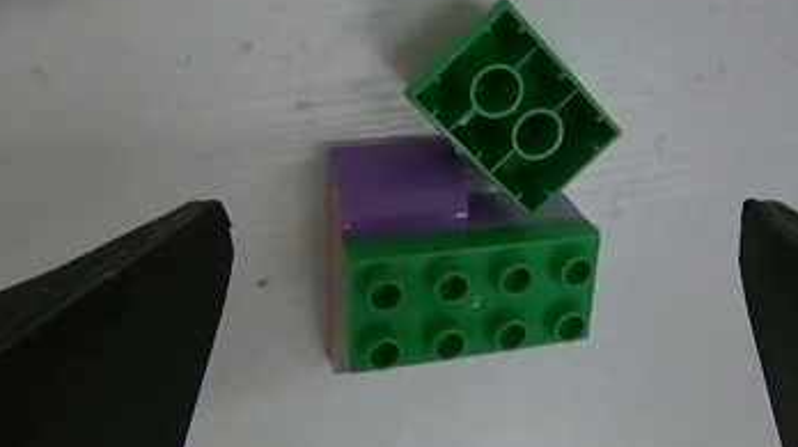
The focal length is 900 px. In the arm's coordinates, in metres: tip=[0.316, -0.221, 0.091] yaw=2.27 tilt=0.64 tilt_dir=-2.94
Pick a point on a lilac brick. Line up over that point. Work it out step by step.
Lilac brick: pixel (397, 189)
Where the gripper would land: (379, 87)
Gap right in the picture ≈ 0.001 m
Gap up in the picture ≈ -0.022 m
Picture right, in the arm's axes = (cos(yaw), sin(yaw)) = (cos(2.27), sin(2.27)) = (-0.644, 0.765)
Picture up, in the arm's axes = (-sin(yaw), cos(yaw)) = (-0.765, -0.644)
Move = gap right × picture right + gap up × picture up = 0.001 × (-0.644, 0.765) + (-0.022) × (-0.765, -0.644) = (0.016, 0.015) m
Goal = tip + move = (0.316, -0.221) + (0.016, 0.015) = (0.332, -0.206) m
Length of the move = √(0.016² + 0.015²) = 0.022 m
Lined up to begin with (within 0.02 m)? 0.022 ≥ 0.02, so no
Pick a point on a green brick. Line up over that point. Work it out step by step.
Green brick: pixel (519, 115)
Where the gripper would land: (379, 87)
Gap right in the picture ≈ 0.029 m
Gap up in the picture ≈ -0.004 m
Picture right, in the arm's axes = (cos(yaw), sin(yaw)) = (cos(2.27), sin(2.27)) = (-0.644, 0.765)
Picture up, in the arm's axes = (-sin(yaw), cos(yaw)) = (-0.765, -0.644)
Move = gap right × picture right + gap up × picture up = 0.029 × (-0.644, 0.765) + (-0.004) × (-0.765, -0.644) = (-0.016, 0.025) m
Goal = tip + move = (0.316, -0.221) + (-0.016, 0.025) = (0.300, -0.196) m
Length of the move = √((-0.016)² + 0.025²) = 0.030 m
Lined up to begin with (within 0.02 m)? 0.030 ≥ 0.02, so no
